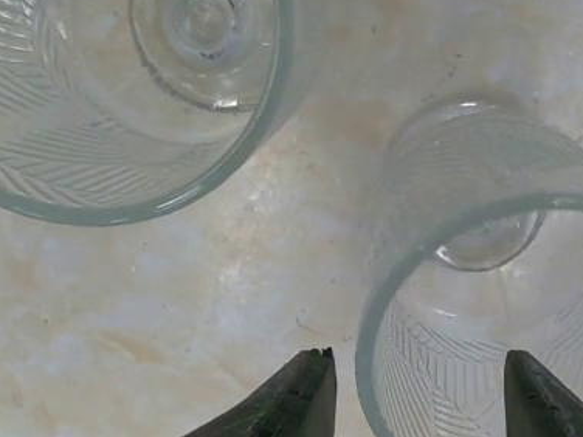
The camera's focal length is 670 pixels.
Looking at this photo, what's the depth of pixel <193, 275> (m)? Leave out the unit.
0.242

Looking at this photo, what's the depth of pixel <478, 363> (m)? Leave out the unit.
0.220

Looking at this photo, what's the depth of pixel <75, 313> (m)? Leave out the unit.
0.251

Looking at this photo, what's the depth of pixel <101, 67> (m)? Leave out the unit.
0.228

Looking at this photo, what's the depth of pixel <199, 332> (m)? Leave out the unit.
0.247

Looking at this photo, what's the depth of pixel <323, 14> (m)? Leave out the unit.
0.215

